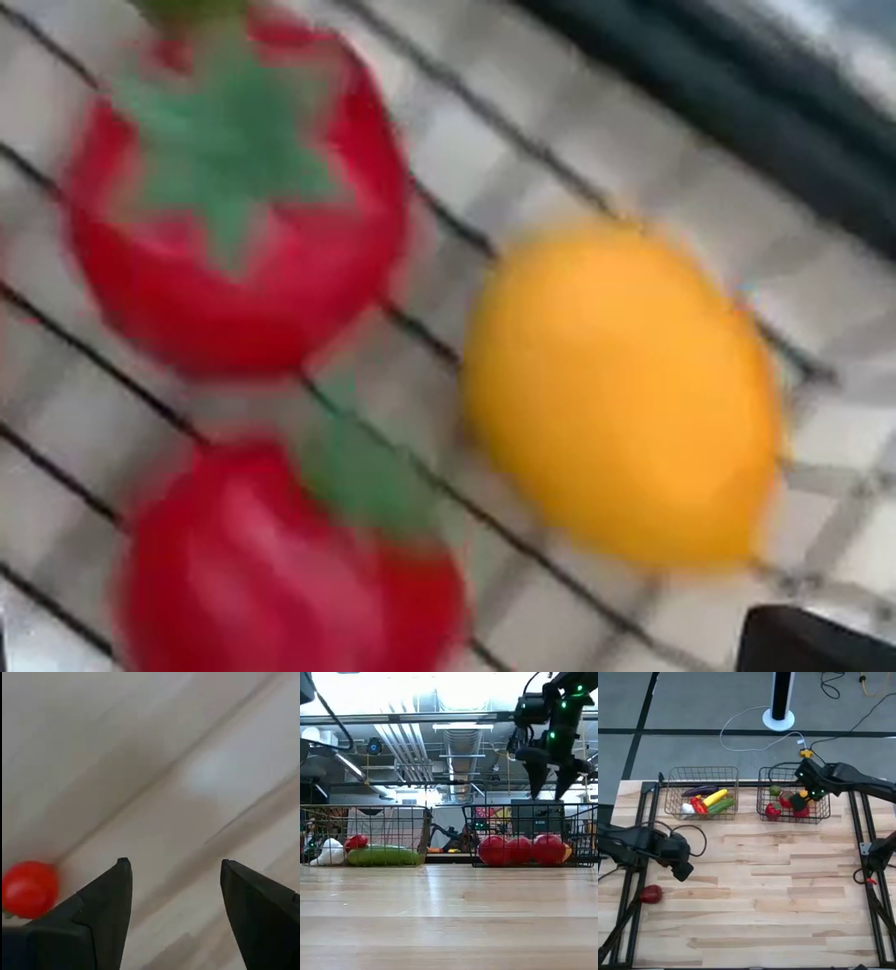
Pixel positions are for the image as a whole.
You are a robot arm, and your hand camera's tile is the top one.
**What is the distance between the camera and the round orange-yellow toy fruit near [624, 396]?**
~20 centimetres

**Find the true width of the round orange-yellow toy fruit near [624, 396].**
~6 centimetres

